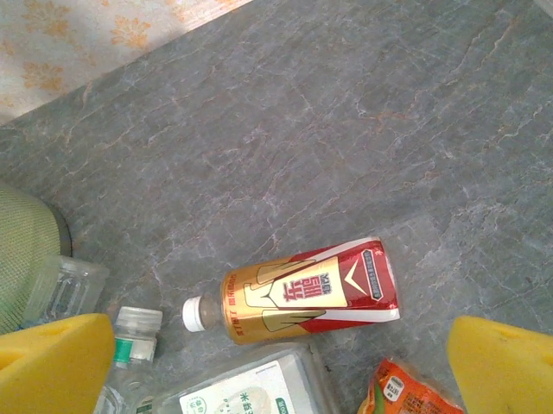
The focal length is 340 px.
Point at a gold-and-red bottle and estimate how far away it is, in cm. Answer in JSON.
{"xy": [339, 286], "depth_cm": 25.4}
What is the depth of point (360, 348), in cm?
29.5
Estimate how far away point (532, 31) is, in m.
0.357
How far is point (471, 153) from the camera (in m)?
0.329
